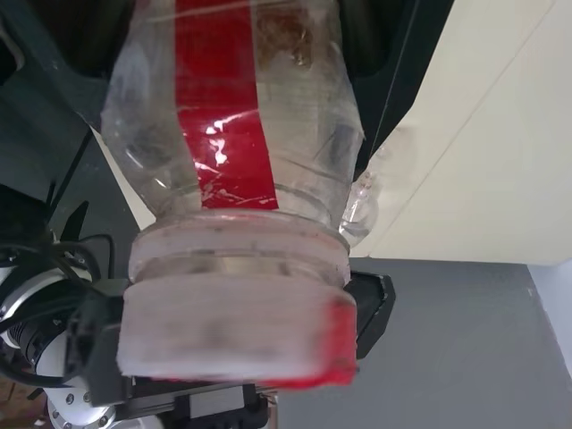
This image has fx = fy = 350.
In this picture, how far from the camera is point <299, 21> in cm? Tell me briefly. Roughly 6.1 centimeters.
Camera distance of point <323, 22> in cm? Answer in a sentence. The camera is 6.2 centimeters from point <323, 22>.
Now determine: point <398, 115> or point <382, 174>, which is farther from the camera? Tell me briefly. Point <382, 174>, I'd say.
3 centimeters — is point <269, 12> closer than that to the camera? No
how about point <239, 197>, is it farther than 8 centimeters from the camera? No
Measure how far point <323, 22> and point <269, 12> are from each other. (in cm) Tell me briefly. Around 1.0 centimeters, point to point.
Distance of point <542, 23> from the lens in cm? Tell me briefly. 28.3 centimeters.
